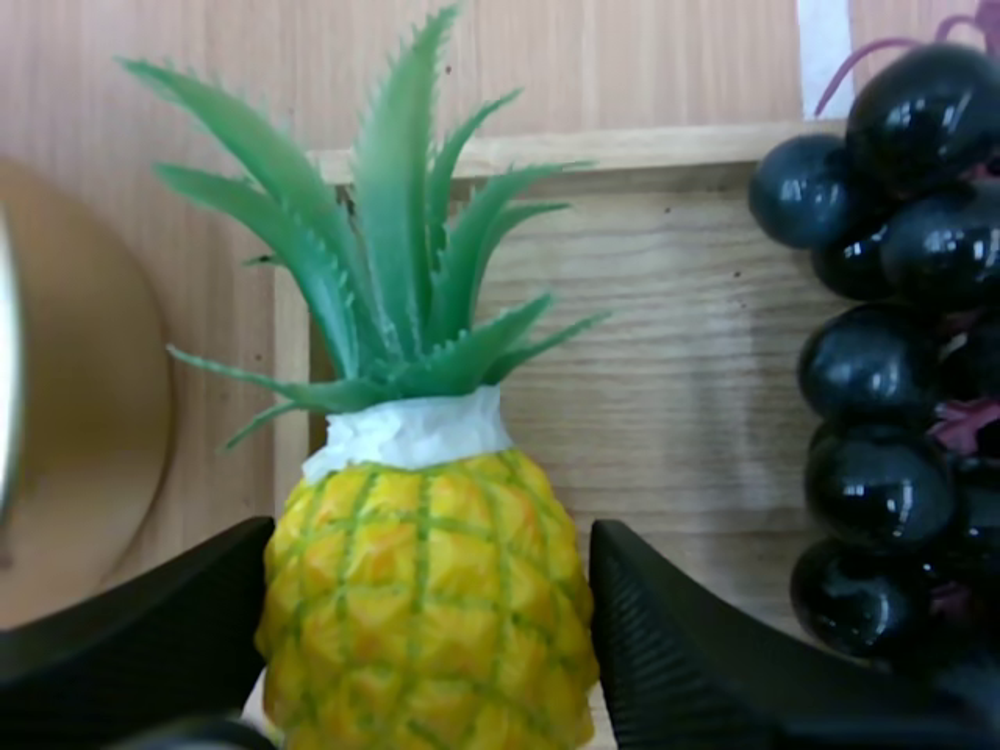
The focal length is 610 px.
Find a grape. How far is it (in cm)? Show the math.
Pixel: (891, 392)
Edge pixels: (865, 414), (874, 305)
Apparent size = √((874 - 865)² + (414 - 305)²) = 109 px
Actual size ≈ 1.9 cm
Depth = focal length × actual size / apparent size = 610 × 1.9 / 109 = 10.6 cm
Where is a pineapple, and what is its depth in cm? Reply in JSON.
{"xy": [424, 627], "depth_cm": 8.2}
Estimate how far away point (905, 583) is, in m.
0.102
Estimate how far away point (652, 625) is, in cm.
8.2
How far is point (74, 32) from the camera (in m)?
0.172
